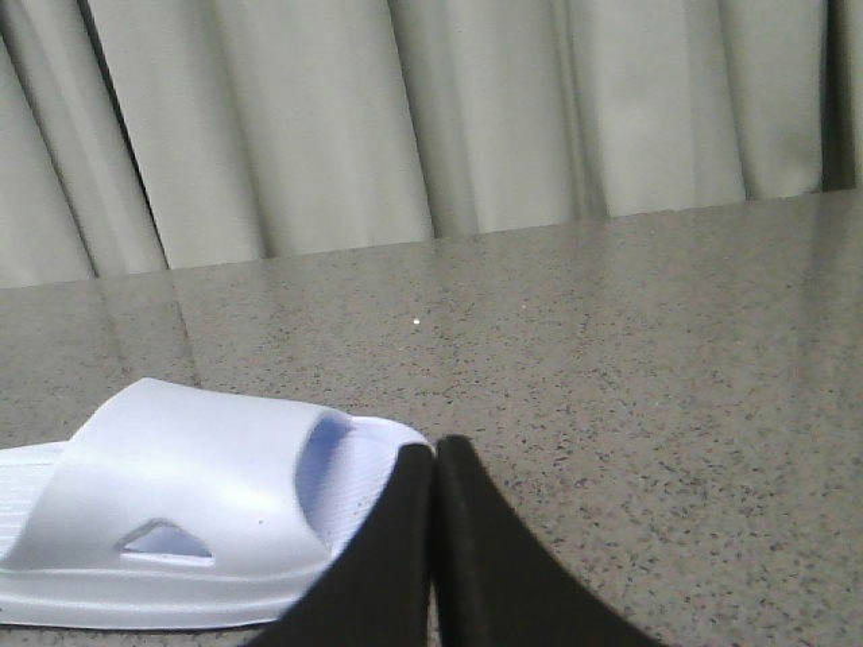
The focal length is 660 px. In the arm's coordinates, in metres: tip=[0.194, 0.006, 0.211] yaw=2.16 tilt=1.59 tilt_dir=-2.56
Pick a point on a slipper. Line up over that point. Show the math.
Slipper: at (193, 508)
Spot straight below the gripper: below the image
Gap right in the image ≈ -0.087 m
Gap up in the image ≈ 0.084 m
Image right, in the arm's axes = (cos(yaw), sin(yaw)) = (cos(2.16), sin(2.16)) = (-0.556, 0.831)
Image up, in the arm's axes = (-sin(yaw), cos(yaw)) = (-0.831, -0.556)
Move = gap right · image right + gap up · image up = -0.087 · (-0.556, 0.831) + 0.084 · (-0.831, -0.556) = (-0.021, -0.119) m
Target = tip + move = (0.194, 0.006) + (-0.021, -0.119) = (0.173, -0.113) m
Distance to move = √((-0.021)² + (-0.119)²) = 0.121 m
Lined up to begin with (within 0.02 m)? 0.121 ≥ 0.02, so no
